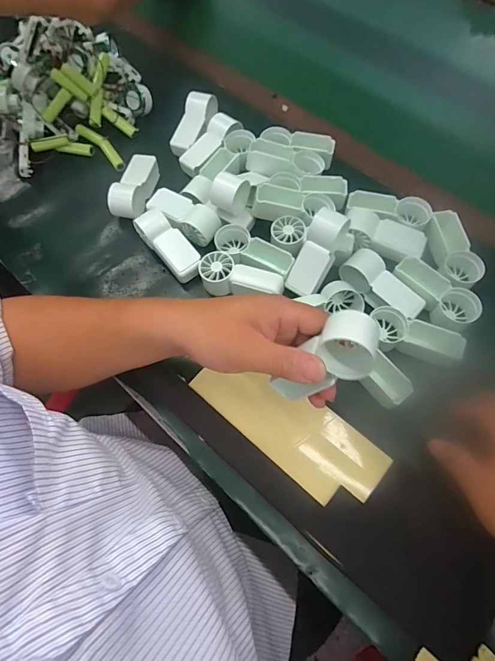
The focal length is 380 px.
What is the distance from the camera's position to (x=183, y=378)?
0.402m

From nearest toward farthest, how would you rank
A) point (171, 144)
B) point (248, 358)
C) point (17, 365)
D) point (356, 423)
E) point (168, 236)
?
point (248, 358) < point (17, 365) < point (356, 423) < point (168, 236) < point (171, 144)

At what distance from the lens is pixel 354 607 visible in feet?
1.051

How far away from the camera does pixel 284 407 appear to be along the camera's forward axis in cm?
38.8

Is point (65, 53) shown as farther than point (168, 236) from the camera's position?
Yes

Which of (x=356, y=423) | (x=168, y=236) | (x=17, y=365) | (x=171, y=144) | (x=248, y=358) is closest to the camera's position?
(x=248, y=358)

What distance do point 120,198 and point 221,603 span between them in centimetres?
42.6

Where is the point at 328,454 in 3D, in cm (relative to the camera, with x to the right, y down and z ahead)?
(7.7, 11.8, 36.2)

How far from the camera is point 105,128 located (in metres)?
0.526

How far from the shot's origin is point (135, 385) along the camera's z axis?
0.400 m

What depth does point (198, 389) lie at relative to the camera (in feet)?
1.310

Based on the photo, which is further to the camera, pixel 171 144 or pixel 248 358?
pixel 171 144

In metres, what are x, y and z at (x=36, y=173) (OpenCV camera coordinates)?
(-0.290, -0.216, 0.524)

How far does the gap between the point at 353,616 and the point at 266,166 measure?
466 mm

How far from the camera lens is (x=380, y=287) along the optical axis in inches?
15.77

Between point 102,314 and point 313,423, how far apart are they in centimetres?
22.1

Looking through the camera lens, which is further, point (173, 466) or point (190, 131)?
point (190, 131)

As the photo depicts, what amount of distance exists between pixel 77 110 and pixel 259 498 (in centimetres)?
54.6

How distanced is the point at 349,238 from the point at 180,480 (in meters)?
0.315

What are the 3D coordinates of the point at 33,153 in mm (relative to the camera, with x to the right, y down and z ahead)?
(-289, -240, 516)

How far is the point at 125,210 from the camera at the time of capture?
45.9 cm

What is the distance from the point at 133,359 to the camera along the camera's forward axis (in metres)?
0.337

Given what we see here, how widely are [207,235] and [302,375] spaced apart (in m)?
0.248
